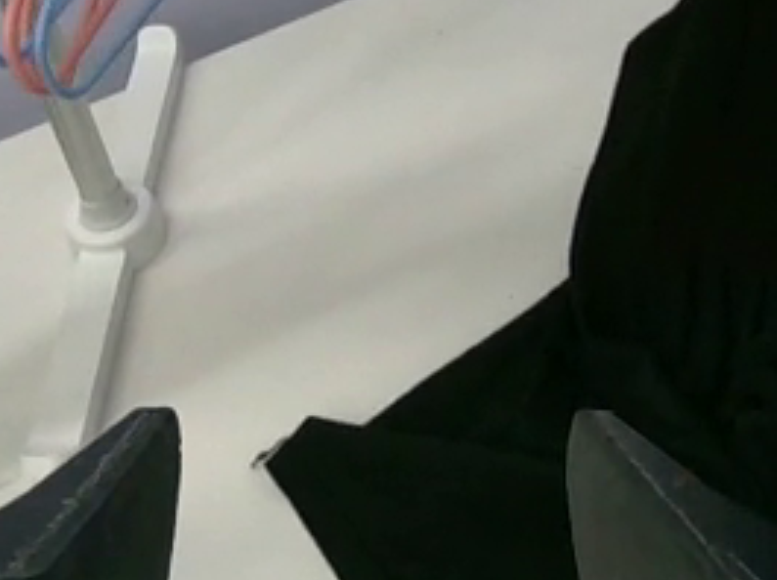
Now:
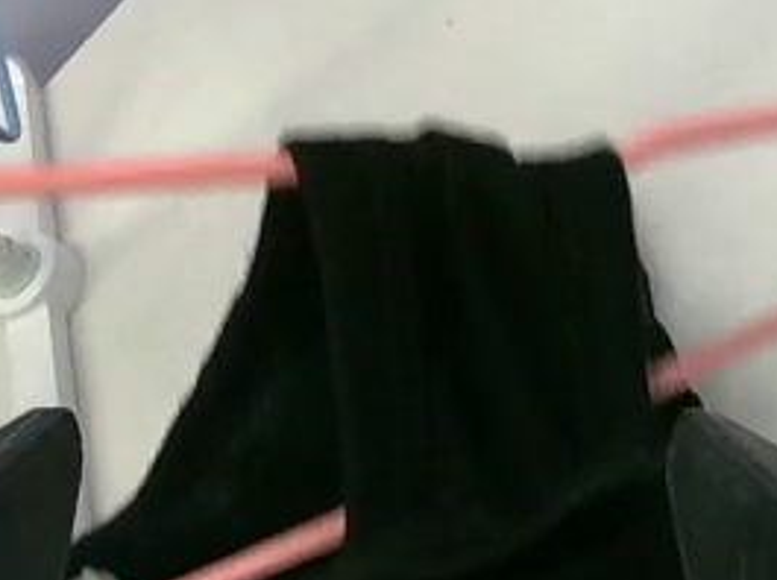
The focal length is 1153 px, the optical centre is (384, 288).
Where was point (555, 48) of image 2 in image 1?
hidden
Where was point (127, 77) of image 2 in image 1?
[268, 89]
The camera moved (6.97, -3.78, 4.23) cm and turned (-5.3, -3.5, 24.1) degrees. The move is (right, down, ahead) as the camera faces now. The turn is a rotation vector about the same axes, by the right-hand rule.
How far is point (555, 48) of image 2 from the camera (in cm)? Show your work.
Same point in image 1: hidden, so can't triangulate
Depth by eye ≈ 61.2 cm
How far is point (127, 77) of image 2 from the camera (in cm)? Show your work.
Same point in image 1: (268, 89)
Lens distortion: small
Without the rotation = (268, 89) rotated by (5.3, 3.5, -24.1) degrees = (241, 33)
Parallax in x = 241 − 127 = 114 px
Pixels from centre = 241 − 384 = -143 px
Depth = (focal length × move right − pixels from centre × move ahead) / parallax = (1153 × 6.97 − (-143) × 4.23) / 114 = (8036.41 − (-604.89)) / 114 = 8641.3 / 114 = 75.8 cm
